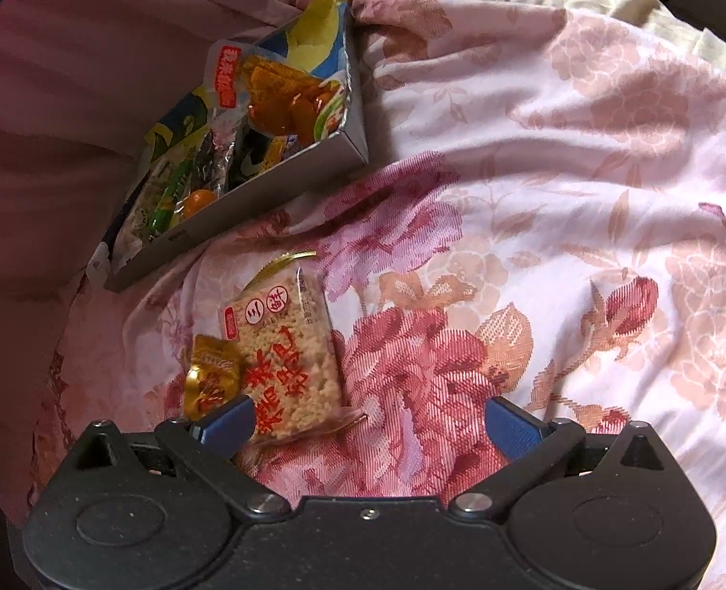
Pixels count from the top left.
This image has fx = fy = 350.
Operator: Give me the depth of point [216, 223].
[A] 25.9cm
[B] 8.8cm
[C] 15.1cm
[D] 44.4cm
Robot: A
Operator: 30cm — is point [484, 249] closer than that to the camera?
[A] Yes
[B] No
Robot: A
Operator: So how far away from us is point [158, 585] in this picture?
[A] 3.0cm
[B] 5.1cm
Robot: A
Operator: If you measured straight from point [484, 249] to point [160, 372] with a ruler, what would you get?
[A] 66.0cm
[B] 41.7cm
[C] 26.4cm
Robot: C
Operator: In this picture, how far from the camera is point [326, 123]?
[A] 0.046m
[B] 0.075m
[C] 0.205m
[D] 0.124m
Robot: C
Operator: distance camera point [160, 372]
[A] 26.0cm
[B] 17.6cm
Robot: A
